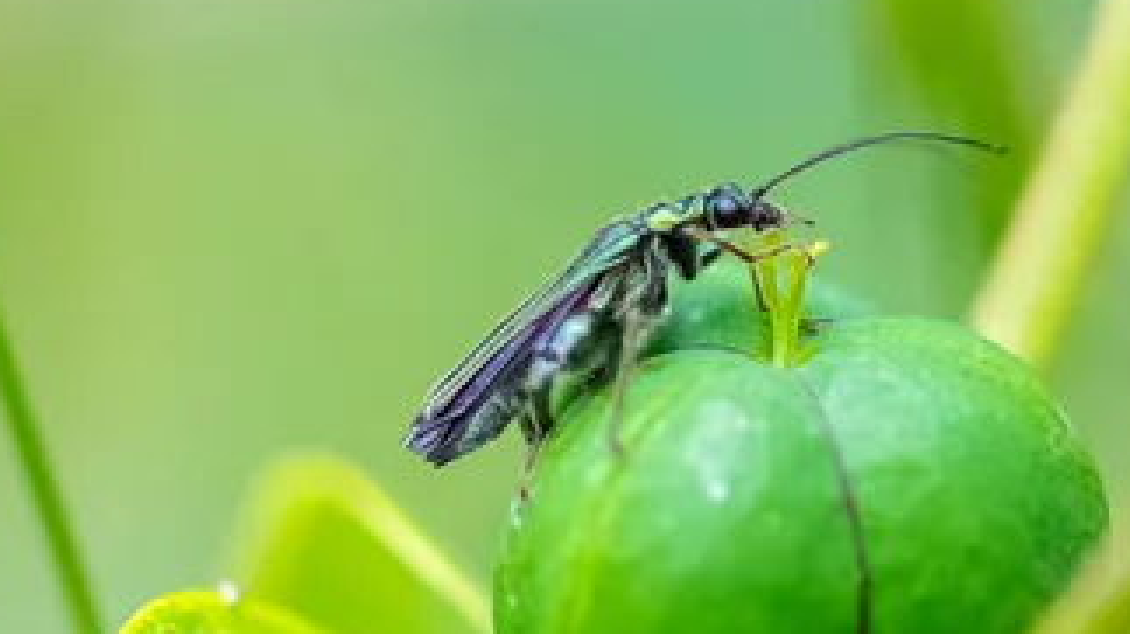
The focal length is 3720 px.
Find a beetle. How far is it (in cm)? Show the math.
Location: (606, 313)
Edge pixels: (411, 446), (935, 131)
Span in the image = sqrt((935 - 411)^2 + (446 - 131)^2) = 611 px
Physical span ≈ 1.3 cm
Distance from the camera = focal length * physical span / span in the image = 3720 * 1.3 / 611 = 7.9 cm
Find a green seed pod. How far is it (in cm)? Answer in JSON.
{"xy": [785, 548], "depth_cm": 6.9}
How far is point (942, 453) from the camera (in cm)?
7.0
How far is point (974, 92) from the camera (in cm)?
9.7
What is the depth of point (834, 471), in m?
0.07
